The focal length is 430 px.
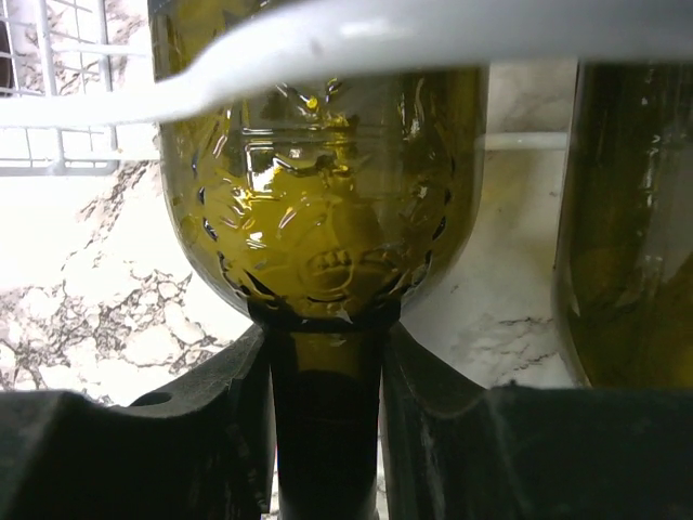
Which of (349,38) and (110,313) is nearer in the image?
(349,38)

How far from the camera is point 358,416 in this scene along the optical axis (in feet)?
0.36

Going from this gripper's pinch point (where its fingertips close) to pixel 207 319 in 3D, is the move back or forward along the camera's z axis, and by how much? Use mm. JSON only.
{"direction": "forward", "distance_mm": 44}

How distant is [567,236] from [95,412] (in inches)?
4.68

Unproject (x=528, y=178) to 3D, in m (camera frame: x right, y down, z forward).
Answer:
(0.053, -0.025, 0.126)

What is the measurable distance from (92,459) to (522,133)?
126 mm

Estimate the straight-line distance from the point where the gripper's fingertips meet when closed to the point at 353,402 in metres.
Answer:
0.05

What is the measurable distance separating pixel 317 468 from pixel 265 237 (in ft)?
0.21

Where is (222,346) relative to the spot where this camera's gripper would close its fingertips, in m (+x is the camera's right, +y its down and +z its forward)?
(-0.052, 0.018, 0.043)

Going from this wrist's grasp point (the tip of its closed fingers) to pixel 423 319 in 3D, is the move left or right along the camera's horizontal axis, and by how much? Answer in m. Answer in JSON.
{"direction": "right", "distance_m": 0.032}

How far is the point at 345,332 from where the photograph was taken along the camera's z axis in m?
0.10

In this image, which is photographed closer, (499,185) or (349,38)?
(349,38)

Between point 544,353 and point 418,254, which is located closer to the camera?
point 418,254

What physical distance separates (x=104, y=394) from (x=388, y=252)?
0.736 ft

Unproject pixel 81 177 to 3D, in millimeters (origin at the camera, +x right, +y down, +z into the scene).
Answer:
(-135, -43, 212)

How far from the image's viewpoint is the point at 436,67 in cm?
7.7

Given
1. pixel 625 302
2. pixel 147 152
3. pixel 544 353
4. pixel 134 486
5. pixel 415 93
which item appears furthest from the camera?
pixel 147 152

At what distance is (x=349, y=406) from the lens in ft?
0.35

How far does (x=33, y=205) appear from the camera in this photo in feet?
0.77

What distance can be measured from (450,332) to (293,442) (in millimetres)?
65

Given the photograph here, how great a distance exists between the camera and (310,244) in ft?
0.28

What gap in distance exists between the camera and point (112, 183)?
0.20m

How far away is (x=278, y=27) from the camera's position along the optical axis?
7.1 centimetres

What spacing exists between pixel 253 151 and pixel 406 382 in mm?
53

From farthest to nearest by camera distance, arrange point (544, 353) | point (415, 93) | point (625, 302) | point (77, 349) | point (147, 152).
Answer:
1. point (77, 349)
2. point (147, 152)
3. point (544, 353)
4. point (625, 302)
5. point (415, 93)

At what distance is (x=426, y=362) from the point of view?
9.3 cm

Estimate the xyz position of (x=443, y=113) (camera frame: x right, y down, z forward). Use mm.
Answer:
(18, -28, 80)
